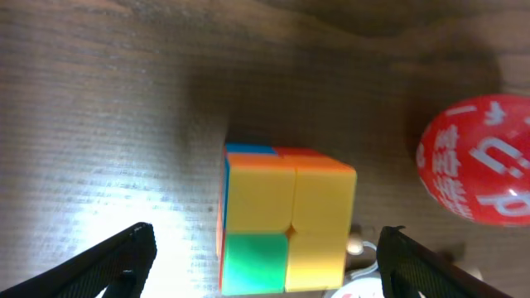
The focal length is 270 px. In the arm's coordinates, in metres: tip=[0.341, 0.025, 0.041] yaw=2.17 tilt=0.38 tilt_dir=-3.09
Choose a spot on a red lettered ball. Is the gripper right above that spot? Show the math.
Red lettered ball: pixel (474, 147)
Where the gripper would land: (260, 243)
Error right in the picture ≈ 0.093 m
Error up in the picture ≈ 0.033 m
Picture right, in the arm's axes = (cos(yaw), sin(yaw)) = (cos(2.17), sin(2.17)) = (-0.564, 0.826)
Picture up, in the arm's axes = (-sin(yaw), cos(yaw)) = (-0.826, -0.564)
Move = error right × picture right + error up × picture up = 0.093 × (-0.564, 0.826) + 0.033 × (-0.826, -0.564) = (-0.080, 0.058) m
New position = tip + move = (0.341, 0.025) + (-0.080, 0.058) = (0.261, 0.083) m
Length of the move = √((-0.080)² + 0.058²) = 0.099 m
Lined up (within 0.02 m)? 0.099 ≥ 0.02, so no
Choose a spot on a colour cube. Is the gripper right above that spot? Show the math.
Colour cube: pixel (286, 202)
Where the gripper would land: (260, 243)
Error right in the picture ≈ 0.010 m
Error up in the picture ≈ 0.015 m
Picture right, in the arm's axes = (cos(yaw), sin(yaw)) = (cos(2.17), sin(2.17)) = (-0.564, 0.826)
Picture up, in the arm's axes = (-sin(yaw), cos(yaw)) = (-0.826, -0.564)
Move = error right × picture right + error up × picture up = 0.010 × (-0.564, 0.826) + 0.015 × (-0.826, -0.564) = (-0.018, 0.000) m
New position = tip + move = (0.341, 0.025) + (-0.018, 0.000) = (0.323, 0.025) m
Length of the move = √((-0.018)² + 0.000²) = 0.018 m
Lined up (within 0.02 m)? 0.018 < 0.02, so yes
